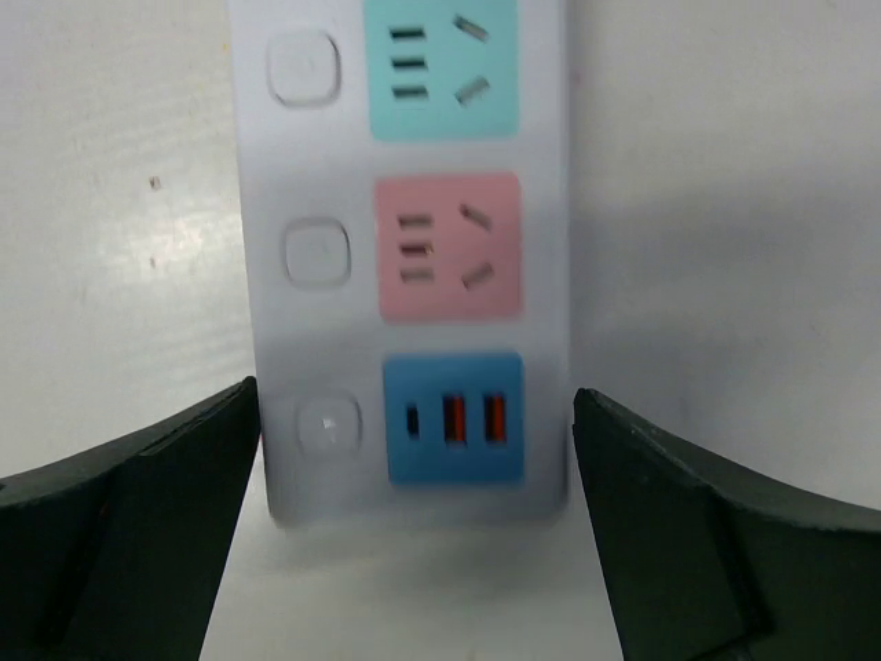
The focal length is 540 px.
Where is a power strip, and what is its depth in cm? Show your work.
Pixel: (402, 123)
Edge pixels: (247, 263), (568, 259)
Size in the image = √((568 − 247)² + (263 − 259)²) = 321 px
Real size ≈ 7.7 cm
Depth = focal length × real size / size in the image = 540 × 7.7 / 321 = 13.0 cm
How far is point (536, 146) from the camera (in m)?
0.124
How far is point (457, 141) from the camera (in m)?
0.123
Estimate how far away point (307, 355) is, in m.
0.131
